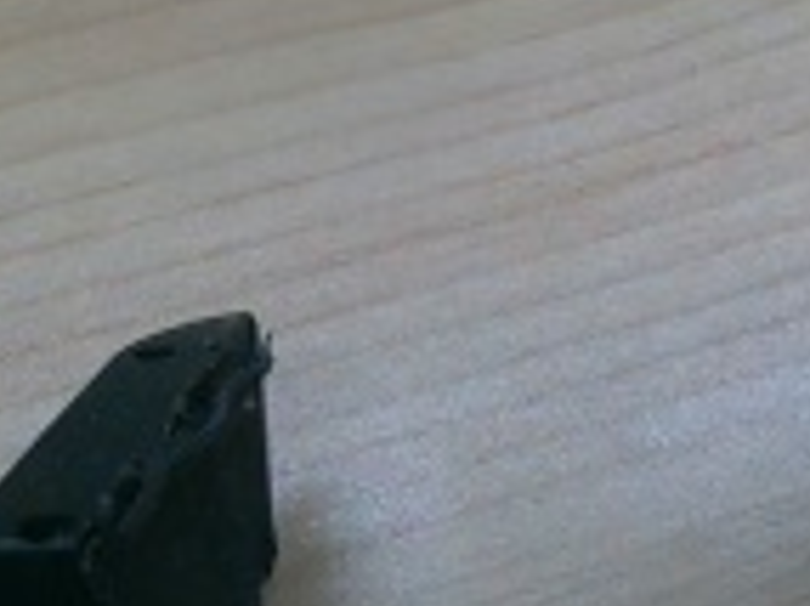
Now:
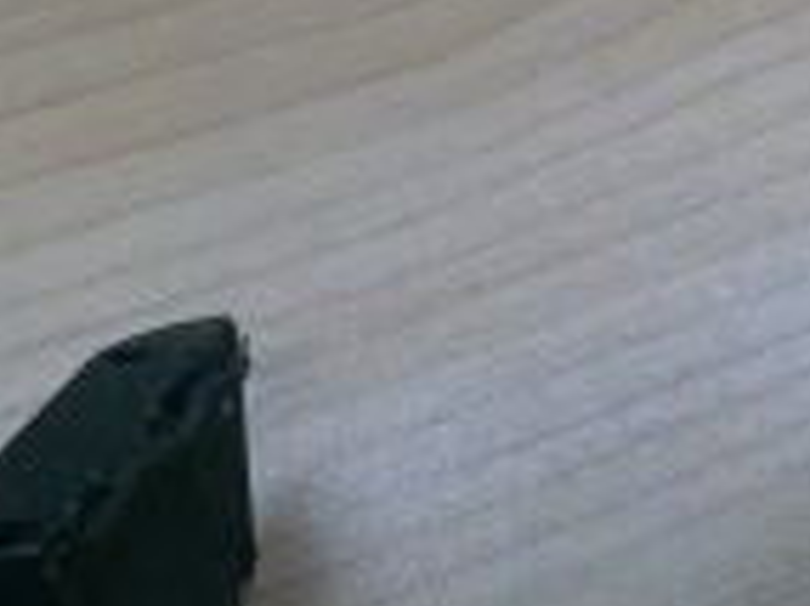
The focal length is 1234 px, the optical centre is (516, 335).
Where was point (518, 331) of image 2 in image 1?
[683, 211]
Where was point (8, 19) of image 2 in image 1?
out of view
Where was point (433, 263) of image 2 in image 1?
[604, 146]
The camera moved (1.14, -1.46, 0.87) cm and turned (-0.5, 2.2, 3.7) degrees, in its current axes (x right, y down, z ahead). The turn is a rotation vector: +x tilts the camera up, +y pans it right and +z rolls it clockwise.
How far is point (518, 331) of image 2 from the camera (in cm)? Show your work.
In image 1: (683, 211)
Lens distortion: small
With the camera's turn undone = (683, 211) rotated by (0.5, -2.2, -3.7) degrees = (626, 192)
Disparity in y = 192 − 331 = -139 px
Pixels from centre = 192 − 335 = -143 px
Depth = (focal length × move down − pixels from centre × move ahead) / disparity = (1234 × (-1.46) − (-143) × 0.87) / (-139) = (-1801.64 − (-124.41)) / (-139) = -1677.23 / (-139) = 12.1 cm
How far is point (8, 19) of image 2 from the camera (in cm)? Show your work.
In image 1: out of view, so can't triangulate
Depth ≈ 13.9 cm
